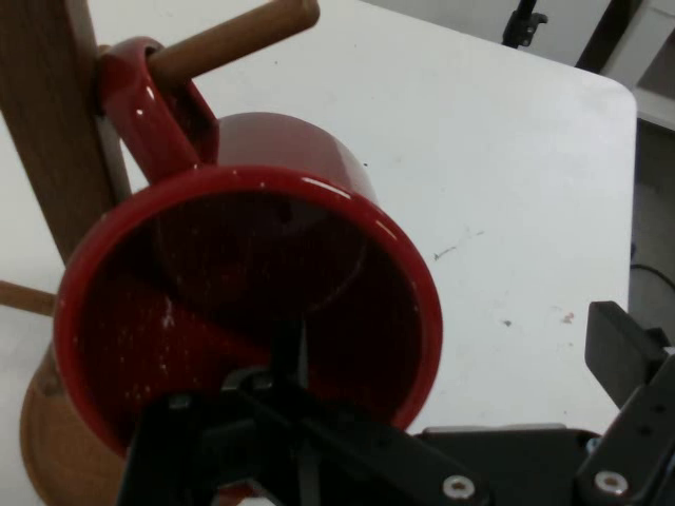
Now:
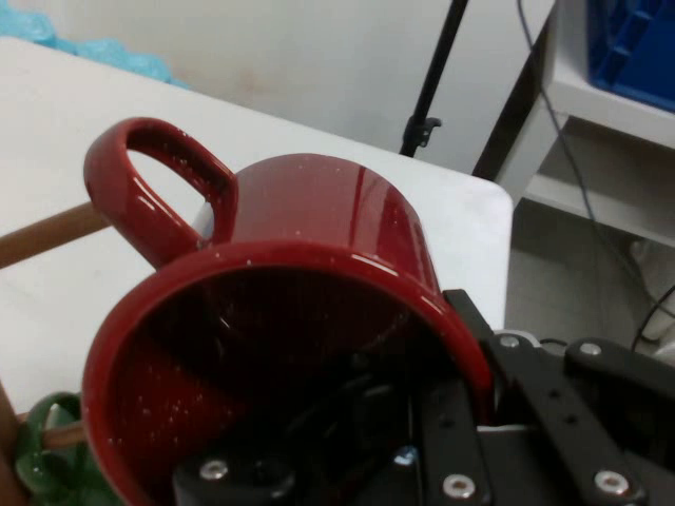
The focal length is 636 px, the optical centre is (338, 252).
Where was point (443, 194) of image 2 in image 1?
[559, 91]
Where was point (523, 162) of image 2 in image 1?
[623, 72]
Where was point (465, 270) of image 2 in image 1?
[585, 173]
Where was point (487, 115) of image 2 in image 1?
[588, 17]
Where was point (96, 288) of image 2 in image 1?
hidden
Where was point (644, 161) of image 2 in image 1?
out of view
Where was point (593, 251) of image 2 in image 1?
out of view
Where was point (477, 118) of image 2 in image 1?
[576, 21]
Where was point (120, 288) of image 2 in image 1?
hidden
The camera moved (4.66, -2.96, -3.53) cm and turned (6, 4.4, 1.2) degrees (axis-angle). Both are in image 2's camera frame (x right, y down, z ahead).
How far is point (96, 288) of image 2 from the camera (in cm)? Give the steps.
In image 1: hidden, so can't triangulate
Estimated depth: about 51.1 cm
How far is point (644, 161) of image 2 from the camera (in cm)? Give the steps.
In image 1: out of view, so can't triangulate
Estimated depth: about 129.3 cm
